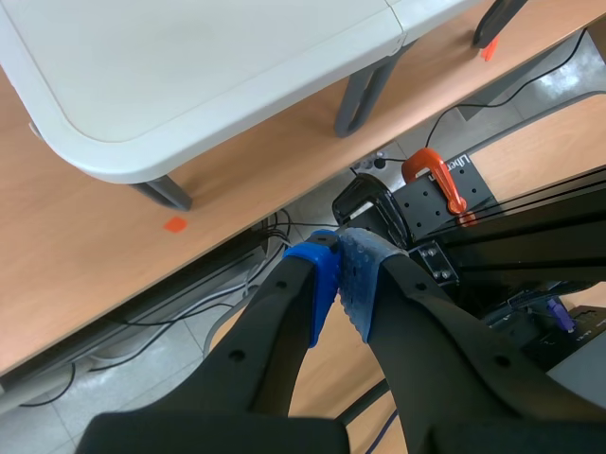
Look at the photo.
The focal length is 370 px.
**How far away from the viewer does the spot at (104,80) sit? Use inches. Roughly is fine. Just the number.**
10

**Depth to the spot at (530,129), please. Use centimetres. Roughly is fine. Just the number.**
52

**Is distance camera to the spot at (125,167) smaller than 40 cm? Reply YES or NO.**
YES

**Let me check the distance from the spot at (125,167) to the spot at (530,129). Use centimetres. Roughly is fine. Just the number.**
53

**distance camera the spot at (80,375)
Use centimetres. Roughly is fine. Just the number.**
127

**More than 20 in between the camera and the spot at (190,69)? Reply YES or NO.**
NO

